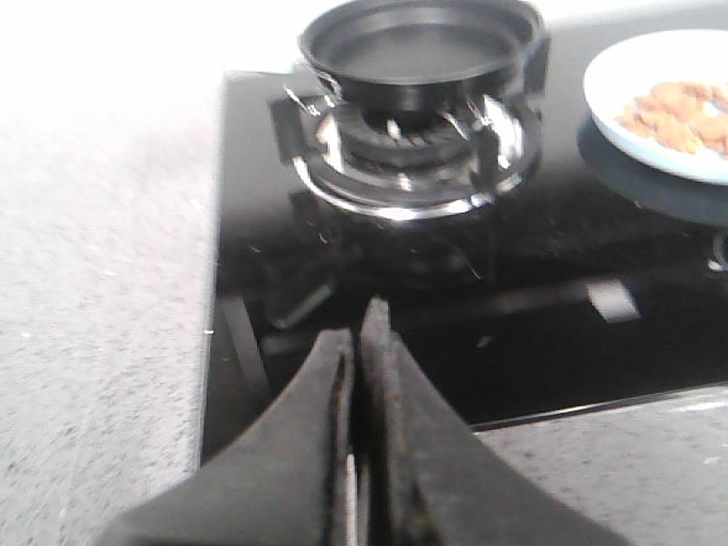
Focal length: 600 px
What's the camera depth reading for point [596, 505]? Use mm. Number only. -> 255
Say the depth of point [207, 98]. Use mm. Number only. -> 553
Check if point [15, 185] is closer to camera than point [21, 362]. (Y/N) -> N.
Please report the distance between the lens and point [228, 253]. Use mm. Number only. -> 389
How far is point [17, 236] from where the picture was taken? Use mm. Number only. -> 428
